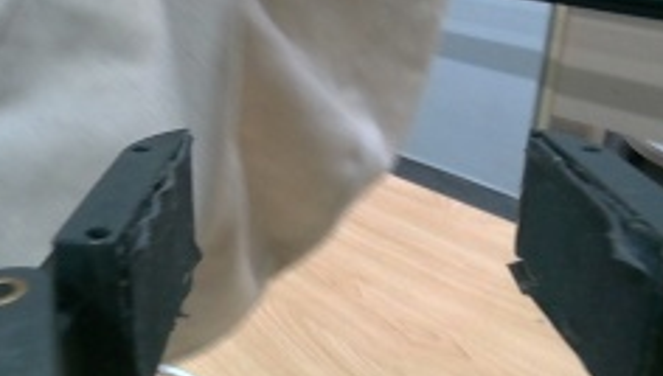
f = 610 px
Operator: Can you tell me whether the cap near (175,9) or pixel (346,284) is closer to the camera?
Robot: The cap near (175,9)
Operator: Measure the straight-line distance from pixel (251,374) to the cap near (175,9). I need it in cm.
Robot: Approx. 33.0 cm
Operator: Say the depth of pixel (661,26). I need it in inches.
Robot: Approx. 52.4 in
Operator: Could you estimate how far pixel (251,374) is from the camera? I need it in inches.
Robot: Approx. 17.2 in
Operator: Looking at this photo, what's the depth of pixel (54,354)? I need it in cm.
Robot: Approx. 5.8 cm
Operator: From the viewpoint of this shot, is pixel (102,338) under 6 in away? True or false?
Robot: True
